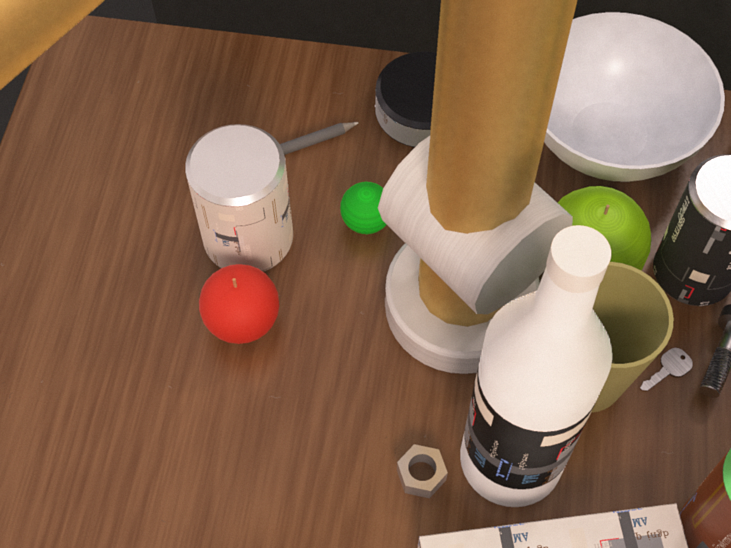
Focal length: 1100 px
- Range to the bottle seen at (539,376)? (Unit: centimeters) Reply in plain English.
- Somewhere near 62 centimeters.
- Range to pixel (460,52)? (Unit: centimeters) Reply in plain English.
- Somewhere near 57 centimeters.
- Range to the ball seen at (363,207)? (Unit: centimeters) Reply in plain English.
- Somewhere near 87 centimeters.
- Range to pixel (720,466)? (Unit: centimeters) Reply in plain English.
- Somewhere near 70 centimeters.
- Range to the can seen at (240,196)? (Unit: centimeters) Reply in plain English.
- Somewhere near 79 centimeters.
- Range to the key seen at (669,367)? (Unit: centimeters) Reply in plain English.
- Somewhere near 84 centimeters.
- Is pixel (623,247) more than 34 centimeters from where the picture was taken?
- yes
